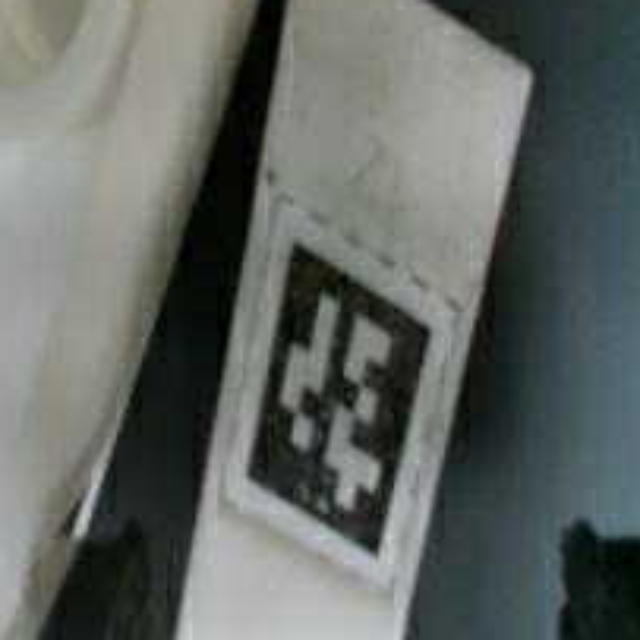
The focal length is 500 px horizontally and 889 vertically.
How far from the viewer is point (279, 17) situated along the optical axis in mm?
89

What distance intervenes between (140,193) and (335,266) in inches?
0.99

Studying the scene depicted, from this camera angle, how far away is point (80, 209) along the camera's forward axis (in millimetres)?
89

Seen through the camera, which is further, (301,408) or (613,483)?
(613,483)

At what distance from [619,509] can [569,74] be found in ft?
0.16

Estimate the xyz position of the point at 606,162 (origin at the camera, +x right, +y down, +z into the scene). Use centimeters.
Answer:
(5.3, -1.6, 9.2)

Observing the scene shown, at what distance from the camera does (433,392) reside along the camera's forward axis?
2.64 inches

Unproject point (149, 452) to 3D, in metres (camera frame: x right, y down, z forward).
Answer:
(-0.034, 0.015, 0.099)

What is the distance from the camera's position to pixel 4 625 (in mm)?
70

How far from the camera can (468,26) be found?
8.9 centimetres

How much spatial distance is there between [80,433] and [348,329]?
37 mm

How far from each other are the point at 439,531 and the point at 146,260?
65 millimetres

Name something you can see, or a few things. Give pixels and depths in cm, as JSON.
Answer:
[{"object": "short white square-section plastic leg", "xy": [364, 181], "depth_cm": 6.4}]

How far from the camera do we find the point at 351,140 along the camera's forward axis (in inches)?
2.48

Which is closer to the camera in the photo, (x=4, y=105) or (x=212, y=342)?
(x=4, y=105)

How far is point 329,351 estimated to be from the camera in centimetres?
6.7

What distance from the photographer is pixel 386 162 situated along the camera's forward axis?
0.06 meters
